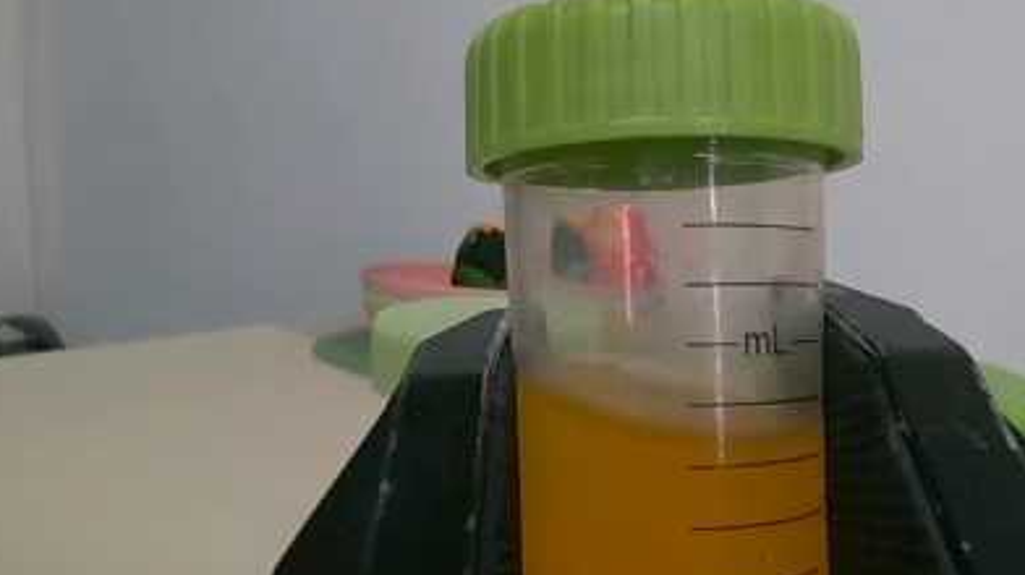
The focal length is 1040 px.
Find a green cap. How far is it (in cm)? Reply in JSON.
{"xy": [628, 61], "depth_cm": 7.6}
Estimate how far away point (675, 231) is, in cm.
7.9
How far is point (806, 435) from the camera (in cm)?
8.3
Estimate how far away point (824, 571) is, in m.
0.08
